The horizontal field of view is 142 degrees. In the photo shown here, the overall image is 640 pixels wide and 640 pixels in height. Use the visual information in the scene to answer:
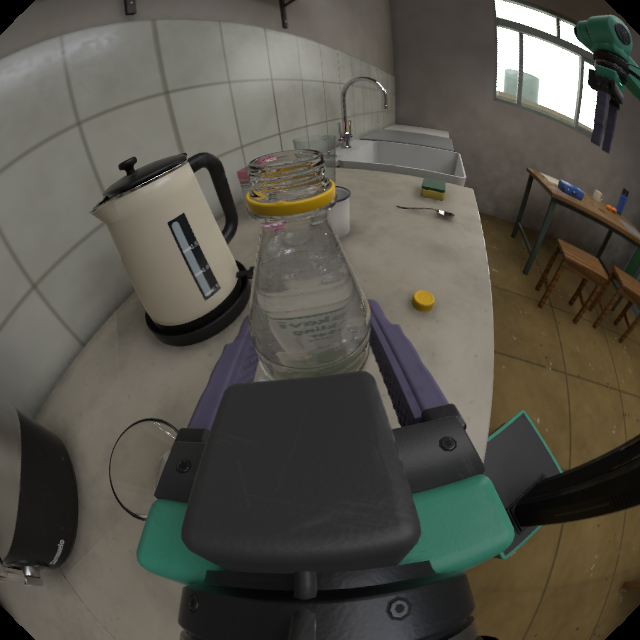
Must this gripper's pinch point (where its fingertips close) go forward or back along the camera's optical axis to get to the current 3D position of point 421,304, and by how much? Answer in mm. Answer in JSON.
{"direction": "forward", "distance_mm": 151}

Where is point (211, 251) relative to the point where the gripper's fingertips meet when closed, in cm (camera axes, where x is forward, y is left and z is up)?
(12.1, 12.8, 8.3)

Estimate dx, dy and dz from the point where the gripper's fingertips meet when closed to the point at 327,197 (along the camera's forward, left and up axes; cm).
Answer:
(-9.3, -0.8, 3.7)

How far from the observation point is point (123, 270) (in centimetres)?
40.2

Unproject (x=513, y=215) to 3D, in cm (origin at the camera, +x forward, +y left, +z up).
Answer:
(216.3, -217.6, 117.5)

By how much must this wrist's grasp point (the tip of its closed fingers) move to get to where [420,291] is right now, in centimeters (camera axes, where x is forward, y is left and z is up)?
(16.6, -14.3, 3.8)

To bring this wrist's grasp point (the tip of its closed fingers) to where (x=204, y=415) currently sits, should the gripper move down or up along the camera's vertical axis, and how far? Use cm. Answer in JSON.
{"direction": "down", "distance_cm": 3.6}

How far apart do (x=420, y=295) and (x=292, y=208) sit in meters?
0.296

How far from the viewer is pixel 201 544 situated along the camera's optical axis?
0.021 metres

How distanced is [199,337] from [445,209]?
594 millimetres

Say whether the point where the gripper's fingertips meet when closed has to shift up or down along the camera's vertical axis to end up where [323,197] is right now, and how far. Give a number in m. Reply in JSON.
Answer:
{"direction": "up", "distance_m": 0.037}

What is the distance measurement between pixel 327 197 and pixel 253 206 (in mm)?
24

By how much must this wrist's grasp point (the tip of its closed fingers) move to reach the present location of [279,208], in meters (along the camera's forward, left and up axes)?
(-0.097, 0.007, 0.032)

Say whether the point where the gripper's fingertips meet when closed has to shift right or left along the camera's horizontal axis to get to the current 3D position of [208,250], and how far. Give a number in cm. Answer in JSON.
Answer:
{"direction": "left", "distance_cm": 12.9}

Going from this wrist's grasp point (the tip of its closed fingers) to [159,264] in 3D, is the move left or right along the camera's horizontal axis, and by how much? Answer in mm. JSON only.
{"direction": "left", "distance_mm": 174}

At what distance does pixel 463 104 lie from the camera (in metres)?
1.605

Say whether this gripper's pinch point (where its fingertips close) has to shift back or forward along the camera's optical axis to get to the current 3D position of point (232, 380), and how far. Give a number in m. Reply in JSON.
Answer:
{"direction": "back", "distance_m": 0.066}

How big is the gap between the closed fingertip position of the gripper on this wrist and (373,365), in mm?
140

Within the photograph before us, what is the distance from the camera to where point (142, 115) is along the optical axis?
0.300 metres

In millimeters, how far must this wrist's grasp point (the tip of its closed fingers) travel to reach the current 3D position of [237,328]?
198
